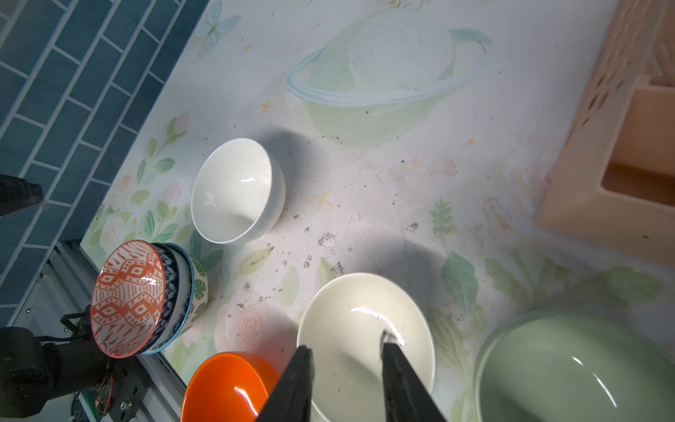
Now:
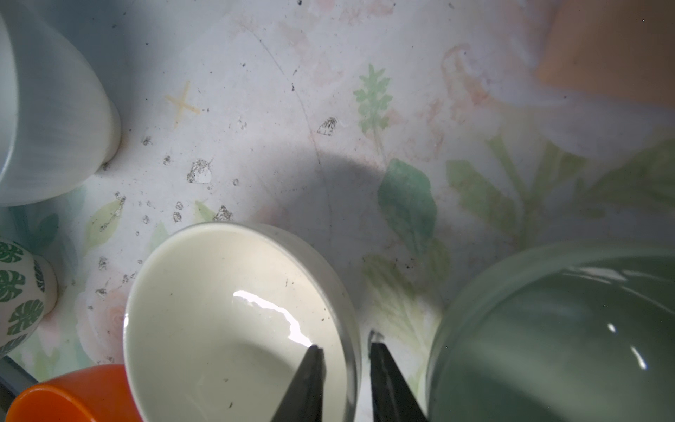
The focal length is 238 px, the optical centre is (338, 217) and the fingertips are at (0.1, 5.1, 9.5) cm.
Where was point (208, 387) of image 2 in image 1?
[324, 376]
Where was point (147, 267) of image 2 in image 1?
[323, 289]
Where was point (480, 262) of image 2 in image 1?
[506, 323]
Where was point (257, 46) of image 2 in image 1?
[375, 178]
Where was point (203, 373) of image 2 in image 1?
[325, 365]
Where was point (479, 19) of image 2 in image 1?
[504, 186]
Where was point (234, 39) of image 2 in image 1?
[361, 172]
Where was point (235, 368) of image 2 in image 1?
[339, 367]
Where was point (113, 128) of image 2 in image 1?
[282, 208]
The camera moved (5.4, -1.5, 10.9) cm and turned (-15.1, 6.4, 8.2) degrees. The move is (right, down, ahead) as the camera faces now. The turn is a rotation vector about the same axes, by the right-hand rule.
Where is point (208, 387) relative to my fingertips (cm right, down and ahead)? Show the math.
Same point in image 1: (324, 376)
Lens distortion: small
With the camera's turn undone = (324, 376) rotated by (15.1, -6.4, -8.2) degrees = (317, 300)
Parallax in x = 317 - 208 = 109 px
Pixels from centre = 317 - 338 = -21 px
Depth = (focal length * move right - pixels from centre * move ahead) / parallax = (238 * 5.4 - (-21) * 10.9) / 109 = (1285.2 - (-228.9)) / 109 = 1514.1 / 109 = 13.9 cm
Right of the camera: about -7.7 cm
Down from the camera: about 9.3 cm
Offset = (right, down, depth) - fingertips = (-7.7, 9.3, 13.9) - (0.1, 5.1, 9.5) = (-7.8, 4.2, 4.4) cm
Between the fingers? no
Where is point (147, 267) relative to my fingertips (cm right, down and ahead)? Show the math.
Same point in image 1: (323, 289)
Lens distortion: small
With the camera's turn undone = (323, 289) rotated by (15.1, -6.4, -8.2) degrees = (303, 228)
Parallax in x = 303 - 147 = 156 px
Pixels from centre = 303 - 338 = -35 px
Depth = (focal length * move right - pixels from centre * move ahead) / parallax = (238 * 5.4 - (-35) * 10.9) / 156 = (1285.2 - (-381.5)) / 156 = 1666.7 / 156 = 10.7 cm
Right of the camera = (x - centre x) * depth / focal length = (147 - 338) * 10.7 / 238 = -8.6 cm
Down from the camera = (y - centre y) * depth / focal length = (267 - 217) * 10.7 / 238 = 2.2 cm
Offset = (right, down, depth) - fingertips = (-8.6, 2.2, 10.7) - (0.1, 5.1, 9.5) = (-8.7, -2.9, 1.2) cm
Between the fingers? no
